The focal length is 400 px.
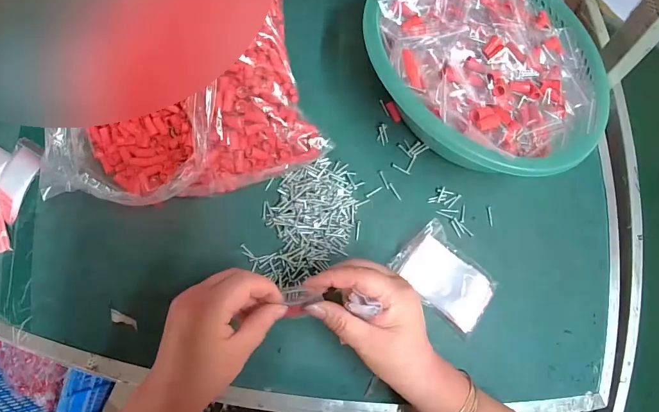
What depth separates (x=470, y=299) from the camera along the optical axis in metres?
0.368

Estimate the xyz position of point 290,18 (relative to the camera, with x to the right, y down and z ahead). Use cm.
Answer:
(-4.3, -24.7, 47.8)

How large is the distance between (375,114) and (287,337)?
0.834 ft

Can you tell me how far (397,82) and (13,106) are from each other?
1.705ft

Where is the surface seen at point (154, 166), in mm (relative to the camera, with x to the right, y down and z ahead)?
(-185, -44, 390)

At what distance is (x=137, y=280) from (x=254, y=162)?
17.8 cm

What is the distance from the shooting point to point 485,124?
1.069ft

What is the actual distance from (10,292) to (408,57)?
53.5 centimetres

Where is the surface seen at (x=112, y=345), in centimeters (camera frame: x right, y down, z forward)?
(-22.7, 15.3, 35.8)

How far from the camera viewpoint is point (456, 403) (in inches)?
11.64

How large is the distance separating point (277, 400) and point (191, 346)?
15.5 centimetres

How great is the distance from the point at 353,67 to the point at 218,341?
336 mm

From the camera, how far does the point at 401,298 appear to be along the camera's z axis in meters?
0.285

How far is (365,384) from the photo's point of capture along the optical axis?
36.0 cm

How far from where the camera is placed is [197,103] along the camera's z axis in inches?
14.23

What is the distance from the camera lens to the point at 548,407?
35.0 centimetres

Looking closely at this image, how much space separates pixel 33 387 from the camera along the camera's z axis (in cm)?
91.7

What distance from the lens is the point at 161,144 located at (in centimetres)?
39.0
